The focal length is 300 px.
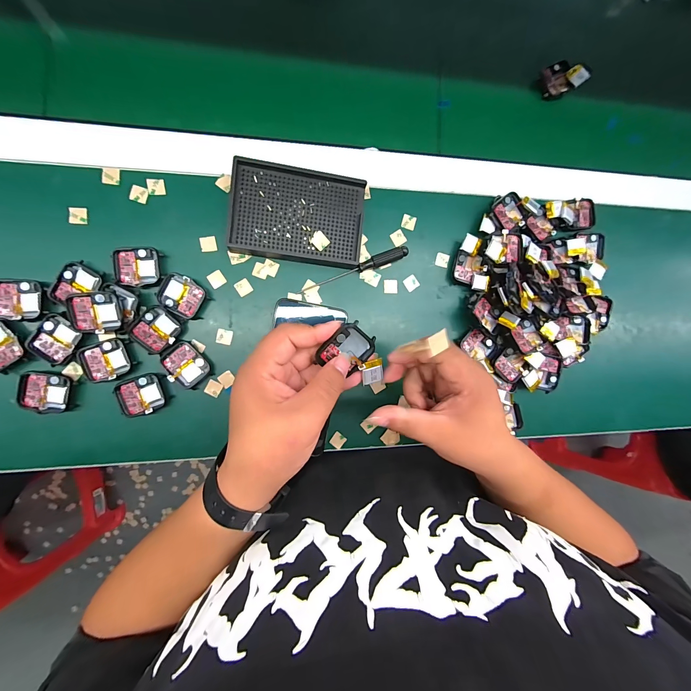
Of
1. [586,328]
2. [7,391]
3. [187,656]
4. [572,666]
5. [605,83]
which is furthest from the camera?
[605,83]

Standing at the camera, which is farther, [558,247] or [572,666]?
[558,247]

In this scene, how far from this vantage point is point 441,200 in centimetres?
35.8

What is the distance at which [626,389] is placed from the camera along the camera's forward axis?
416mm

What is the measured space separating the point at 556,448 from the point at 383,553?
1.130m

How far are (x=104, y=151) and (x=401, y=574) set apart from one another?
0.507 metres

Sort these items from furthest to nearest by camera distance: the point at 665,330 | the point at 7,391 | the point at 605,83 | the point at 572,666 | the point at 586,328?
the point at 605,83, the point at 665,330, the point at 586,328, the point at 7,391, the point at 572,666

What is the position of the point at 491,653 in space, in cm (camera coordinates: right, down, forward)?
(8.0, 16.9, 16.7)

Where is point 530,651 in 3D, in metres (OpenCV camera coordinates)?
(0.103, 0.171, 0.170)

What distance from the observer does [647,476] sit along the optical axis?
33.25 inches

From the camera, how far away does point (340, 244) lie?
1.081 ft

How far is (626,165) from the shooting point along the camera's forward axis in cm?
40.9

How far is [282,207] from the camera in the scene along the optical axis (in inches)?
12.53

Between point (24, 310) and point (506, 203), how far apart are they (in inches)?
20.14

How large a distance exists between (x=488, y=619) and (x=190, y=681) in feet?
0.576

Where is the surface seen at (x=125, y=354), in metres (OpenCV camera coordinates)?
(-0.220, 0.009, 0.305)

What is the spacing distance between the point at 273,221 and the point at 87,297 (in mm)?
190

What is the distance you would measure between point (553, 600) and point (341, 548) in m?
0.141

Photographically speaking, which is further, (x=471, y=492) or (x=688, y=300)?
(x=688, y=300)

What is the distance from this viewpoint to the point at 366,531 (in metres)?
0.244

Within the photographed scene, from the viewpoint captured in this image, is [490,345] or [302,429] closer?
[302,429]

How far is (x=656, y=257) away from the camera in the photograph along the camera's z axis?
41.2cm

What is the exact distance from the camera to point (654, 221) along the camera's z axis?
409 mm
